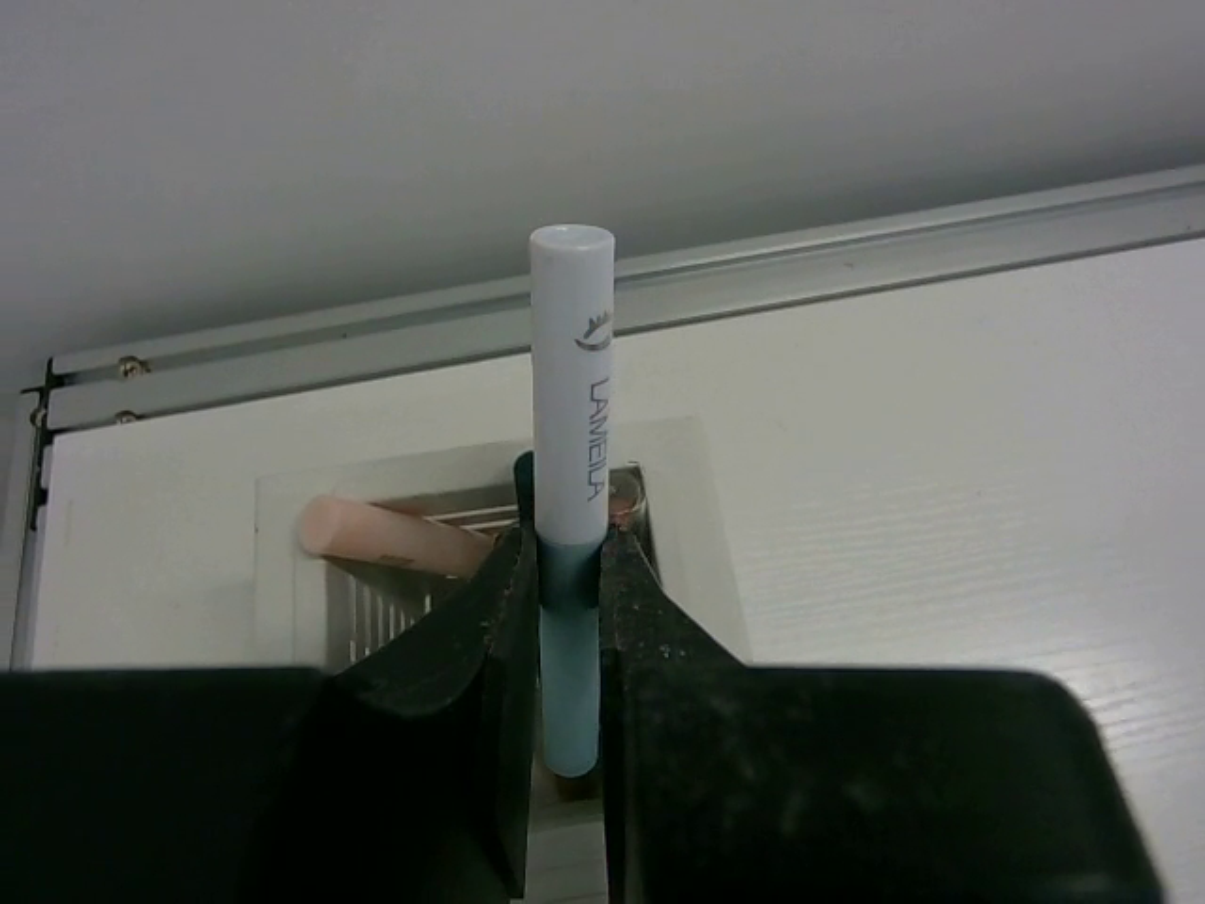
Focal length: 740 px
| width of the pale blue-white stick in scene | 1.3 centimeters |
